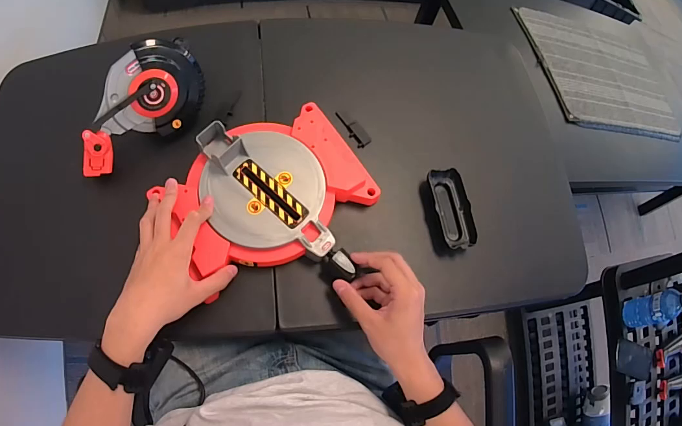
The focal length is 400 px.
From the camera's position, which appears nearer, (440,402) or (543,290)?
(440,402)

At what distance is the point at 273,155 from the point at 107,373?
0.306 m

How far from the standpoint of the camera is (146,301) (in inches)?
13.64

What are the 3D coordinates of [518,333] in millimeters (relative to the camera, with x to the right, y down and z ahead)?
(559, 354, 1103)

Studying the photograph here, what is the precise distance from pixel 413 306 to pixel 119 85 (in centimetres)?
43.0

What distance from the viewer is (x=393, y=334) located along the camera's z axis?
40.4 centimetres

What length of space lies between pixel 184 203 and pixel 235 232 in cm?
6.9

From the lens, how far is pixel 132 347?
0.328 meters

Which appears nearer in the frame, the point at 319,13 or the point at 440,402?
the point at 440,402

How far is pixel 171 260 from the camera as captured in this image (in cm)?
38.3

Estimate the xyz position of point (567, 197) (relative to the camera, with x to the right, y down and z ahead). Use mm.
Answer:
(375, -30, 579)

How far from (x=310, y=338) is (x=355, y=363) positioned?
0.076 m

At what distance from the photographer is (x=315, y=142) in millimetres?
480

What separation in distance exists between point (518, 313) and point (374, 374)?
2.600 ft

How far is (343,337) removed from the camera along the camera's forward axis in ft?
1.664

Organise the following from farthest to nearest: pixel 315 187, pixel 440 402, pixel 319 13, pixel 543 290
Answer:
pixel 319 13 → pixel 543 290 → pixel 315 187 → pixel 440 402

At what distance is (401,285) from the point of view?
1.325ft

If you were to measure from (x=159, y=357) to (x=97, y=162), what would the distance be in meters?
0.257

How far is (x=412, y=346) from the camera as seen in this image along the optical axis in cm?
40.1

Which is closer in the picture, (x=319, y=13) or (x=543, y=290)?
(x=543, y=290)

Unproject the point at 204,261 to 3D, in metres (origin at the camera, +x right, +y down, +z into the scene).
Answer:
(-0.149, 0.053, 0.417)

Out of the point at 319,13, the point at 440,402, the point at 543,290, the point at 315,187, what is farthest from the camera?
the point at 319,13

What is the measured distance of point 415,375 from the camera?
15.59 inches
